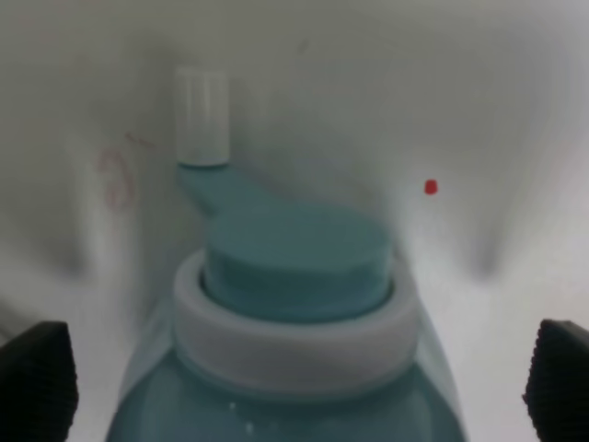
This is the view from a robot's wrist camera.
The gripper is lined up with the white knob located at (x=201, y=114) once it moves 2 centimetres left and 5 centimetres up.
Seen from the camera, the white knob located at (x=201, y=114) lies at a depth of 13 centimetres.
